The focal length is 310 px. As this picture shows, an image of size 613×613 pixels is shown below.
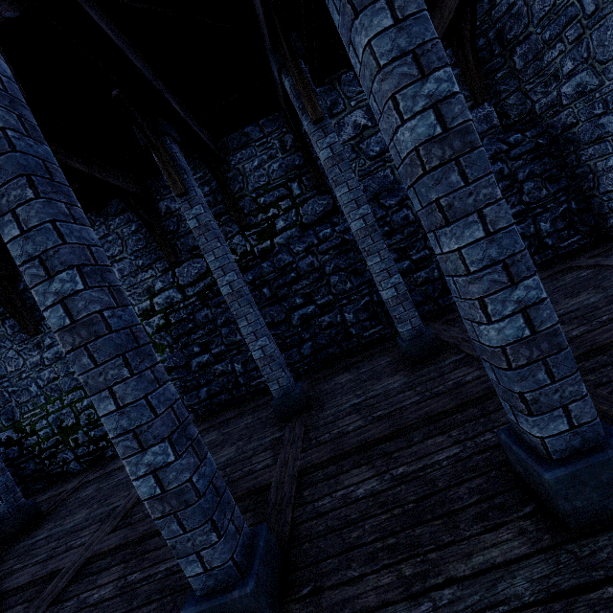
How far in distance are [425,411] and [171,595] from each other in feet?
9.93

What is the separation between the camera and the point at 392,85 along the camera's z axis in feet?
5.43

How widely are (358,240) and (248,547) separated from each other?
4175 mm

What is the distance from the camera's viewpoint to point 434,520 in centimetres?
225

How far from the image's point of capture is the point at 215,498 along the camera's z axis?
2.13 meters

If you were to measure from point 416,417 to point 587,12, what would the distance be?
7.19 metres

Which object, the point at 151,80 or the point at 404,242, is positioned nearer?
the point at 151,80

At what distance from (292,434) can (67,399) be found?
24.4ft

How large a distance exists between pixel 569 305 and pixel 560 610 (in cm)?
429

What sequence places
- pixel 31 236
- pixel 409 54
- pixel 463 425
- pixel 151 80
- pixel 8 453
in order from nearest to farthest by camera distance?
pixel 409 54 → pixel 31 236 → pixel 463 425 → pixel 151 80 → pixel 8 453

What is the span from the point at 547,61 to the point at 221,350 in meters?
9.29

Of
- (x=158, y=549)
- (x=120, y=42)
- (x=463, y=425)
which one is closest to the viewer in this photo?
(x=463, y=425)

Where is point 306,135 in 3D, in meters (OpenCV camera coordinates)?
(0.01, -4.00, 7.18)

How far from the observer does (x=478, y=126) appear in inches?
273

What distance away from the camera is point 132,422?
6.41ft

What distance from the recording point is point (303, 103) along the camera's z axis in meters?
4.79

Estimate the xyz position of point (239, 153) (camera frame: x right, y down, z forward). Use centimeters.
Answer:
(-161, -370, 743)

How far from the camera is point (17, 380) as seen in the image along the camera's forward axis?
8.45 metres

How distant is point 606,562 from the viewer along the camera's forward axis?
158 cm

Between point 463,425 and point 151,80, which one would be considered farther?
point 151,80

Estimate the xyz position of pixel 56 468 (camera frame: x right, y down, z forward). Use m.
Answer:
(-7.09, 4.59, 8.67)

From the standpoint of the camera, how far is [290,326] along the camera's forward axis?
7.31 m

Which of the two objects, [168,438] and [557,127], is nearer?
[168,438]
